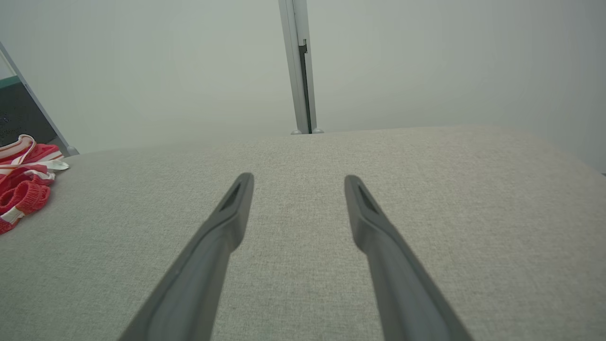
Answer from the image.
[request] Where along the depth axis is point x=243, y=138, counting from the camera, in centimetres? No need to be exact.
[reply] 78cm
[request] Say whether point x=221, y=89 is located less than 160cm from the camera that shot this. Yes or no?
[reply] yes
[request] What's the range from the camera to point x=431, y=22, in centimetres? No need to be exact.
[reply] 54cm
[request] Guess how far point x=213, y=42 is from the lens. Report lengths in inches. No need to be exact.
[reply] 25in
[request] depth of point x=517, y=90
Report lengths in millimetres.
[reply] 584mm
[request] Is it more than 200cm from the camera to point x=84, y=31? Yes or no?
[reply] no
